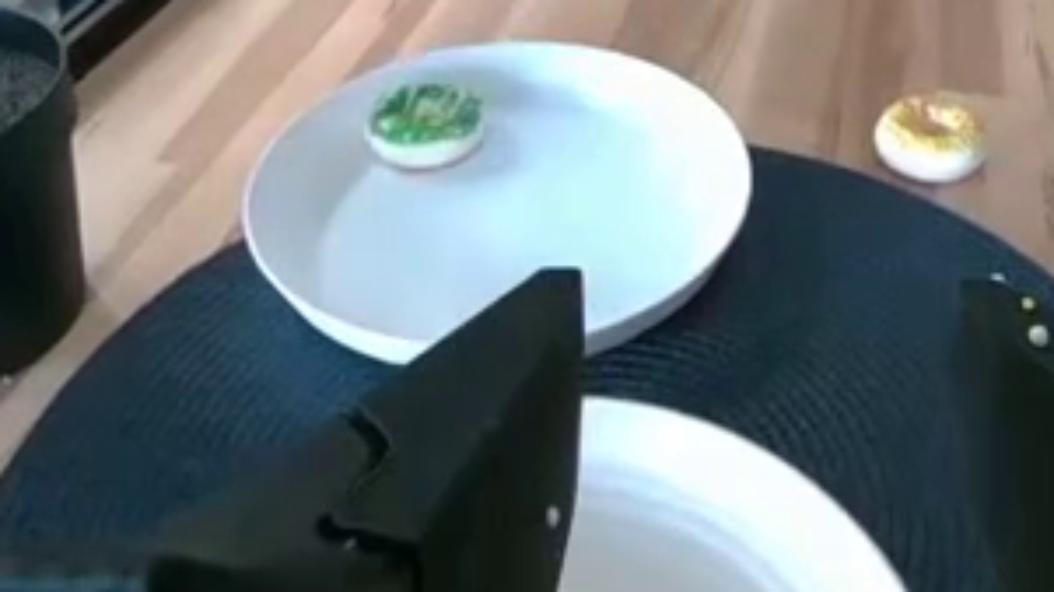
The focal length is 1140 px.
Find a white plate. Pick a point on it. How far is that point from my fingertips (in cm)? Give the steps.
Where the fingertips would meet: pixel (793, 335), depth ≈ 11.0 cm
White plate: pixel (597, 190), depth ≈ 46.8 cm
Forward = object depth - fingertip depth = 46.8 - 11.0 = 35.8 cm
Right of the fingertips ≈ -4.8 cm
Down from the fingertips ≈ 0.3 cm
Total distance = √(forward² + right² + down²) = √(35.8² + (-4.8)² + 0.3²) = 36.1 cm
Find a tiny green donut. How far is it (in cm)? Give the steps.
Position in the image: (425, 113)
Edges: (372, 115), (481, 115)
Span in pixels = 481 - 372 = 109 px
Physical span ≈ 4.7 cm
Distance from the camera = focal length × physical span / span in pixels = 1140 × 4.7 / 109 = 49.2 cm
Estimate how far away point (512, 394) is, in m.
0.077
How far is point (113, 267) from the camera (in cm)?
43.6
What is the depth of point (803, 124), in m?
0.529
